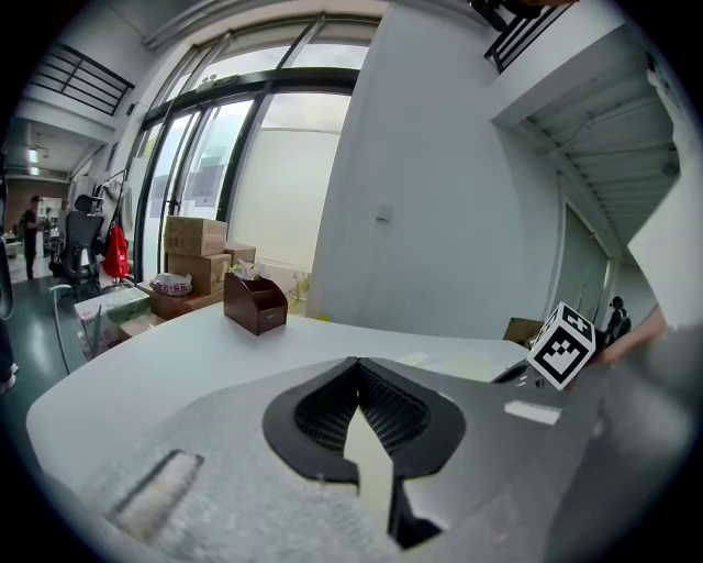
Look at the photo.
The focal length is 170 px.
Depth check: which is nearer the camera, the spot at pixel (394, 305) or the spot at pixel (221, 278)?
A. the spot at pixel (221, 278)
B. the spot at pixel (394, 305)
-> A
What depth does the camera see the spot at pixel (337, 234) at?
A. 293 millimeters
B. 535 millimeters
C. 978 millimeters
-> C
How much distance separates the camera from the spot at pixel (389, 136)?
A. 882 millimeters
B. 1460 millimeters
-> A
